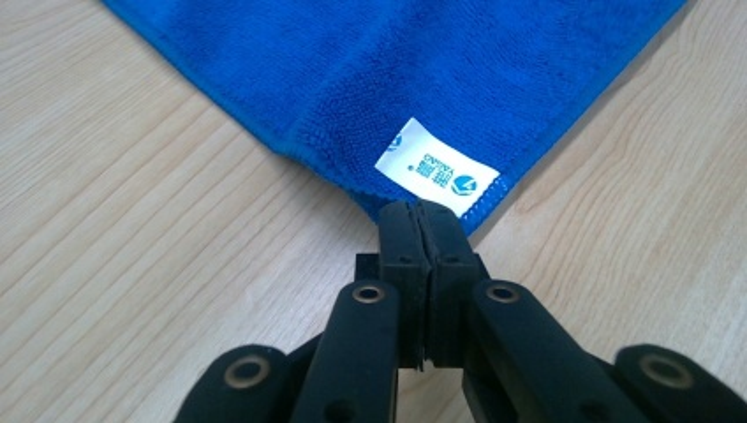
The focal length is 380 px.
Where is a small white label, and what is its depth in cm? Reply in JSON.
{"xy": [450, 180], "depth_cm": 13.5}
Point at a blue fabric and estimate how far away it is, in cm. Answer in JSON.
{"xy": [323, 69], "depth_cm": 15.5}
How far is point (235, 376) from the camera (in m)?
0.057
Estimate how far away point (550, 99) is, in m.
0.145
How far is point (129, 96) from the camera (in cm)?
15.8
